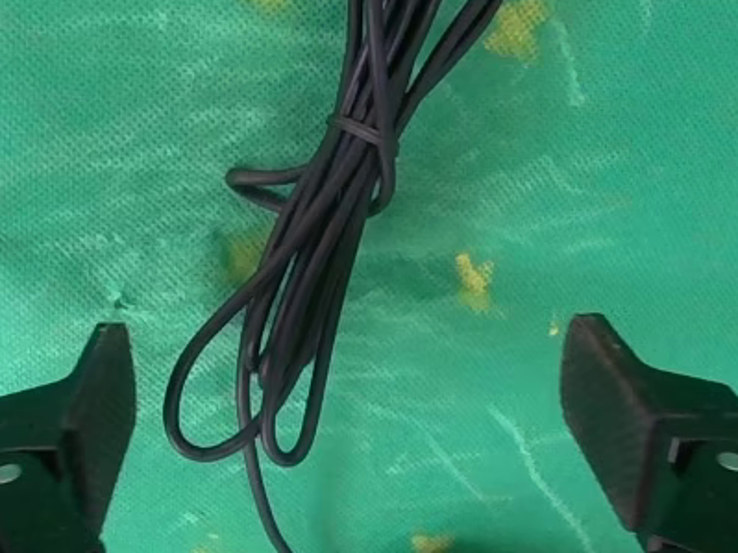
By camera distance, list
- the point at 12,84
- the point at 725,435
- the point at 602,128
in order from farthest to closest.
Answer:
1. the point at 602,128
2. the point at 12,84
3. the point at 725,435

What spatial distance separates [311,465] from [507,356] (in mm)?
57

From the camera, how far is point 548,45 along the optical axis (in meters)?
0.186

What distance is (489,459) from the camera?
217mm

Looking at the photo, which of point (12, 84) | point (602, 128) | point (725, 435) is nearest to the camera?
point (725, 435)

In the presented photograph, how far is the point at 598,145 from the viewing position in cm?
19.7

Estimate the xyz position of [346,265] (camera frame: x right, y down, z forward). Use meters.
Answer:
(-0.005, -0.002, 0.177)

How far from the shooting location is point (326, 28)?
0.170m

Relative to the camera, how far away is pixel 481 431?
21.3 centimetres

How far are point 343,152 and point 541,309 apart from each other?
0.235 feet

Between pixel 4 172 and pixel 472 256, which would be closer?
pixel 4 172

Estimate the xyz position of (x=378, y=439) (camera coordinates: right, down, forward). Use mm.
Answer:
(2, 42, 205)

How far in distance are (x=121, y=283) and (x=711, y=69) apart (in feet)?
0.479

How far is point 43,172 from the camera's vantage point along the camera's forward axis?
16.2cm

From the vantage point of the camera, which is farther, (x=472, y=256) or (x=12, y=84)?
(x=472, y=256)

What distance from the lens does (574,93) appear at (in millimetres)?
191

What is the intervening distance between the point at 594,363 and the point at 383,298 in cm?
6.1

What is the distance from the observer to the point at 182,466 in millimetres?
192

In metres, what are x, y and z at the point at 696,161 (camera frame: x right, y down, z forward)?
(0.079, -0.028, 0.206)

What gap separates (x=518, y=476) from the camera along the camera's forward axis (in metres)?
0.221

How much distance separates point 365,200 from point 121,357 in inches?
2.40
